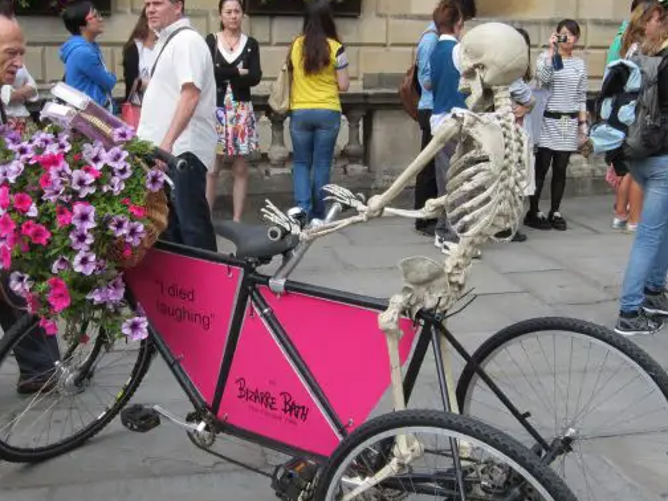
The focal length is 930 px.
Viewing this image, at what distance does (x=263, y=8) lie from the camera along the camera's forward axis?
10.1 meters

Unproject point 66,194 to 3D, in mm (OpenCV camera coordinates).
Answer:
(-896, -189, 3127)

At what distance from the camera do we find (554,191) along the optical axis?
8.17 metres

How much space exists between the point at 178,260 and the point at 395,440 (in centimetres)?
115

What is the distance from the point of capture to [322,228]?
2960 millimetres

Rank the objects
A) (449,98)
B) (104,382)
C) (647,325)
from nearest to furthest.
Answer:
(104,382) < (647,325) < (449,98)

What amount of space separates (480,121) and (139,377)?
1924 mm

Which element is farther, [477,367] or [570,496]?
[477,367]

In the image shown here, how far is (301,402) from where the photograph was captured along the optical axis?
3069mm

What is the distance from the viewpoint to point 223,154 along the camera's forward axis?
25.1 ft

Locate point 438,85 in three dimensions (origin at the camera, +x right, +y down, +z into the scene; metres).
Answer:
(0.78, -1.24, 6.99)

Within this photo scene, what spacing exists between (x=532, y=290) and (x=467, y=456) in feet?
12.3

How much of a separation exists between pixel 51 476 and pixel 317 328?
4.73ft

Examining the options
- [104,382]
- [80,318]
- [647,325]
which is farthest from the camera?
[647,325]

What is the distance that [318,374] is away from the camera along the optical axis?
9.92 ft

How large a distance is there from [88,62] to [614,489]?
15.6 feet

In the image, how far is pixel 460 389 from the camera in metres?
3.17

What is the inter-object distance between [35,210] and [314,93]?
448 centimetres

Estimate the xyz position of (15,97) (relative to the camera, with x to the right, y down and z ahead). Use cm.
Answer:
(-229, -110, 667)

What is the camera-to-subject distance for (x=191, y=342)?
3.41 meters

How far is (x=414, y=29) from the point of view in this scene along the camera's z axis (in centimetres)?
1061

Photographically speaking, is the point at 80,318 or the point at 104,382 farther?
the point at 104,382

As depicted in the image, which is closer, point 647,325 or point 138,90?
point 647,325
